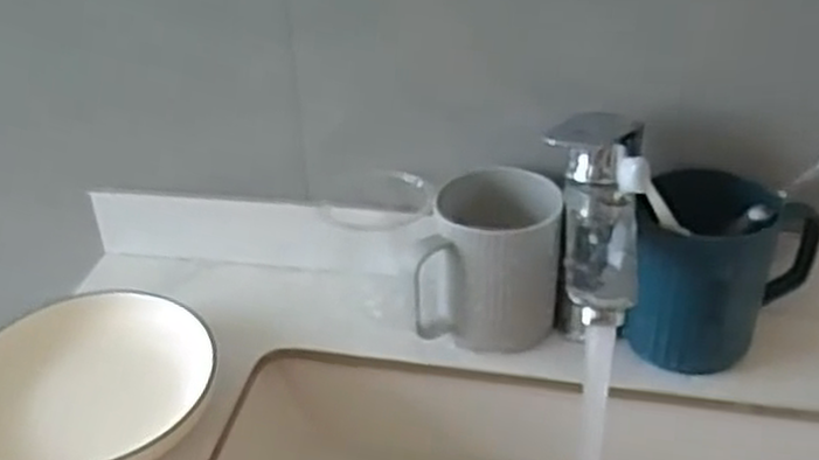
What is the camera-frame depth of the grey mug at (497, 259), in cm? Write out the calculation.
Edges: (491, 166), (491, 352)
Real span parallel to the image plane ≈ 12.8 cm
Apparent span = 352 - 166 = 186 px
Focal length ≈ 880 px
Distance from the camera = focal length · real span / apparent span = 880 · 12.8 / 186 = 60.6 cm
